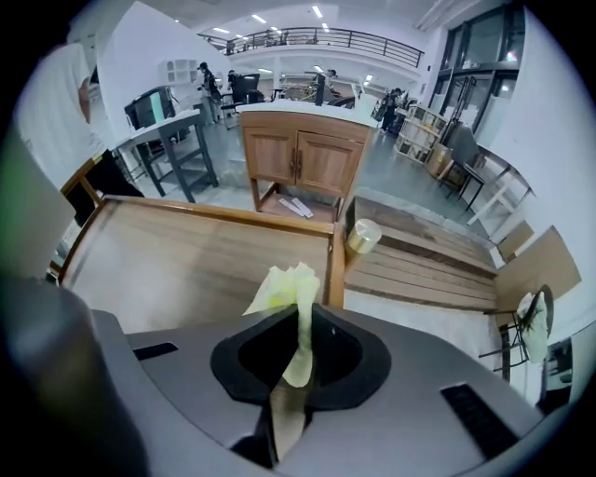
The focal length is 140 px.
> Work out whether pixel x=232, y=202 or the wooden cabinet @ x=303, y=159 is the more distant one.
Pixel x=232, y=202 is farther.
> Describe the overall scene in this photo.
A wide-angle view shows a large indoor workspace with white walls, ceiling lights and a railed upper level at the back. In the foreground, a grey gripper holds a pale yellowish, crumpled piece of soft material beside a wood-framed tabletop. Beyond it are a two-door cabinet, desks, chairs, shelves and a person in a light top standing at the left.
> Next, the distance between the spot @ x=364, y=235 and the wooden cabinet @ x=303, y=159.
I get 60.2cm.
> Is the spot @ x=364, y=235 less than 20cm from the camera? Reply YES or NO.
YES
> What is the distance between pixel x=232, y=202 and pixel x=265, y=153, measured point to point?
Best guess: 74.9cm.
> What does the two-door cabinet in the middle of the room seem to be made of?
Brown wood
